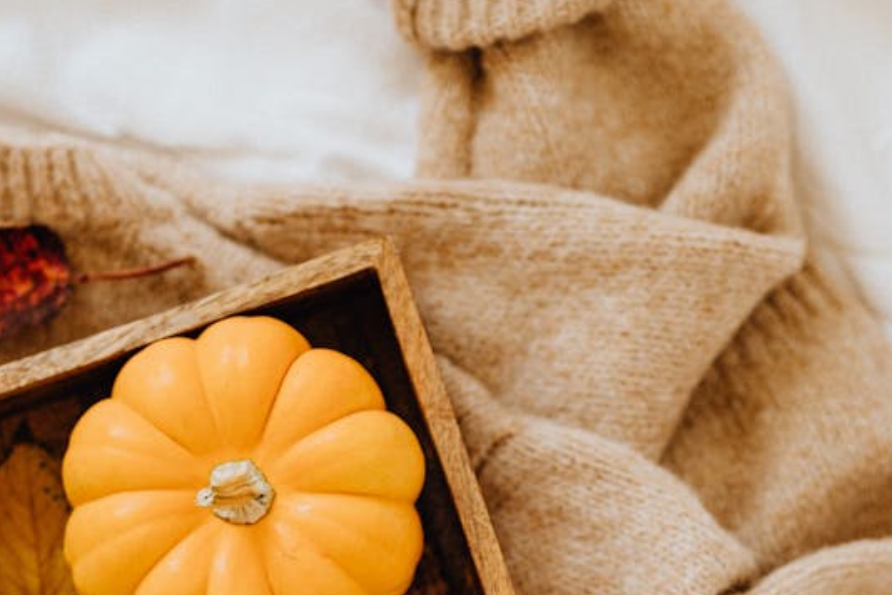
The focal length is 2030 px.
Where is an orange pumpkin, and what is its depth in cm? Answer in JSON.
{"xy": [244, 500], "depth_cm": 50.9}
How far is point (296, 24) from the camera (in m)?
0.63
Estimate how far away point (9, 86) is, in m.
0.62
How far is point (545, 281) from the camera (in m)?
0.60
